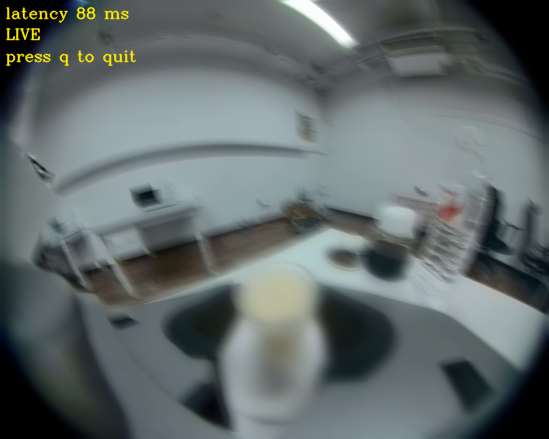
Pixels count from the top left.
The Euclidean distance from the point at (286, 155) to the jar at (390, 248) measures 2.59 metres.
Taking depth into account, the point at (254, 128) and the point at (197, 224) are 1.76 metres apart.
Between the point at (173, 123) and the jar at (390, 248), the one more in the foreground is the jar at (390, 248).
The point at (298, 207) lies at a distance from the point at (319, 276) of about 2.47 metres.
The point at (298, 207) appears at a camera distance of 2.60 metres.
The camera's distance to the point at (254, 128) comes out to 1.82 metres.
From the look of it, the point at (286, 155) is 2.36 metres from the camera.
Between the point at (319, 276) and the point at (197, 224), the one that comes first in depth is the point at (319, 276).
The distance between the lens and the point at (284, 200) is 2.66 metres.
